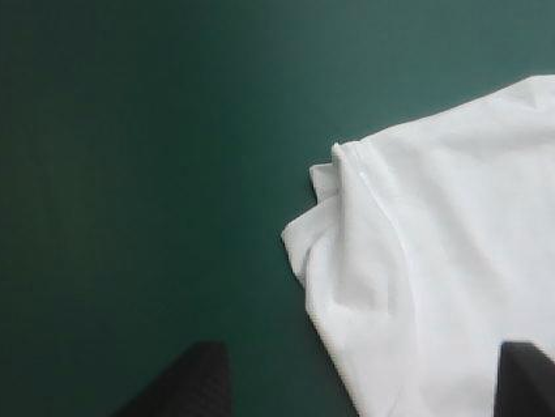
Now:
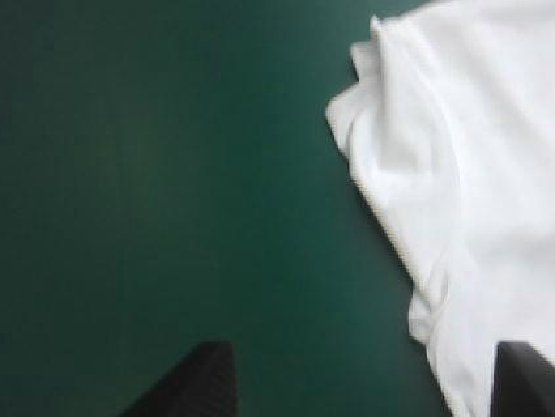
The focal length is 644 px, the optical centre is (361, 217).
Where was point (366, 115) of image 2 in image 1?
[323, 241]
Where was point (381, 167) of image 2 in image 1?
[338, 302]
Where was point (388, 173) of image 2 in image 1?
[345, 308]
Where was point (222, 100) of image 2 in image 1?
[169, 216]
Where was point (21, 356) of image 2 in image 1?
out of view
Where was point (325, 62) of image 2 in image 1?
[281, 181]
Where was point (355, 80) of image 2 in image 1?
[314, 203]
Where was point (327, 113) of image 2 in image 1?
[284, 236]
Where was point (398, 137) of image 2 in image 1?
[354, 269]
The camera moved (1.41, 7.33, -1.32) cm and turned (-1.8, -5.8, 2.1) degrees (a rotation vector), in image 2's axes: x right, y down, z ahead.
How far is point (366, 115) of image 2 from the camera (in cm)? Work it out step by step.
In image 1: (323, 241)
Lens distortion: small
With the camera's turn undone = (323, 241) rotated by (1.8, 5.8, -2.1) degrees = (389, 221)
Disparity in y = 221 - 115 = 106 px
Pixels from centre = 221 - 217 = 4 px
Depth = (focal length · move down - pixels from centre · move ahead) / disparity = (644 · 7.33 - 4 · (-1.32)) / 106 = (4720.52 - (-5.28)) / 106 = 4725.8 / 106 = 44.6 cm
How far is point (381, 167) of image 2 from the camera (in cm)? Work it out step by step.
In image 1: (338, 302)
Lens distortion: small
With the camera's turn undone = (338, 302) rotated by (1.8, 5.8, -2.1) degrees = (406, 281)
Disparity in y = 281 - 167 = 114 px
Pixels from centre = 281 - 217 = 64 px
Depth = (focal length · move down - pixels from centre · move ahead) / disparity = (644 · 7.33 - 64 · (-1.32)) / 114 = (4720.52 - (-84.48)) / 114 = 4805 / 114 = 42.1 cm
